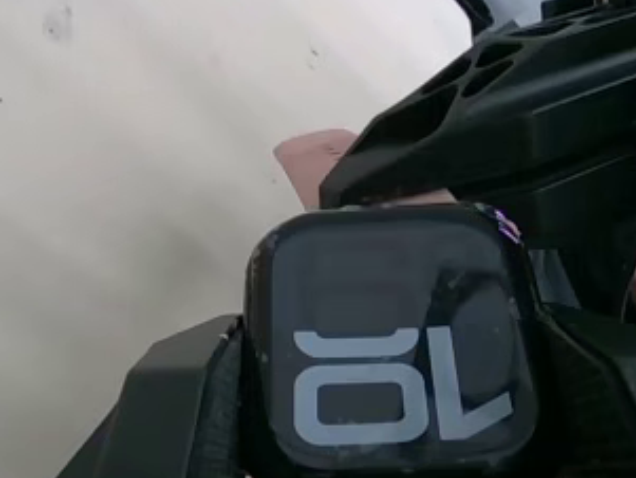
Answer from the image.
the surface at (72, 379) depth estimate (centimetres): 16.4
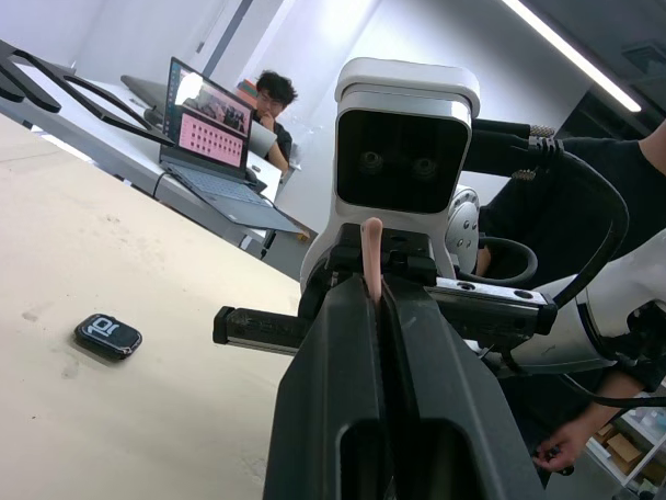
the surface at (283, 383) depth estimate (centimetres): 6.9
